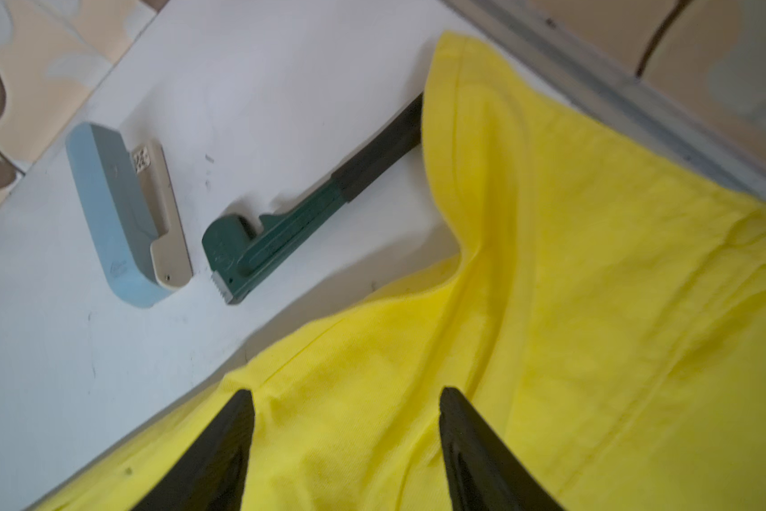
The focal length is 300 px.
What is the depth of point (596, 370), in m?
0.161
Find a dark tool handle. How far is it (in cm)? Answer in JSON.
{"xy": [399, 137], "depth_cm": 20.9}
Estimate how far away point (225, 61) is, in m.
0.298
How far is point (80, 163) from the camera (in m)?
0.242
